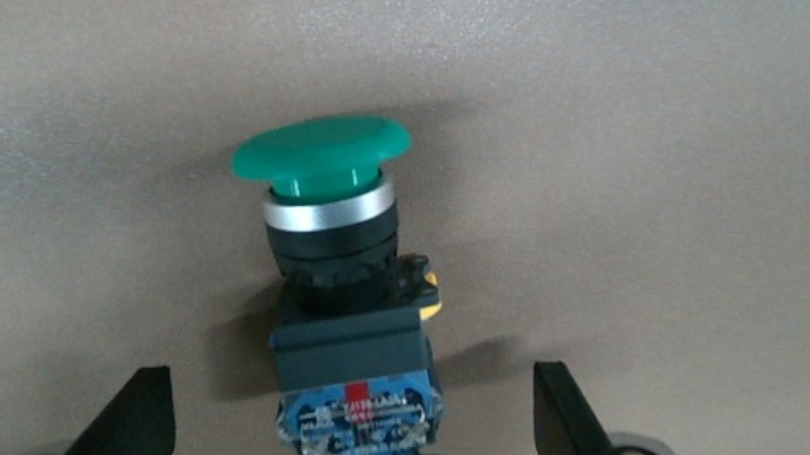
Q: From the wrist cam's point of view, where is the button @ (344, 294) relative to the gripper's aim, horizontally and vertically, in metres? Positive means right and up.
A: [+0.000, +0.032]
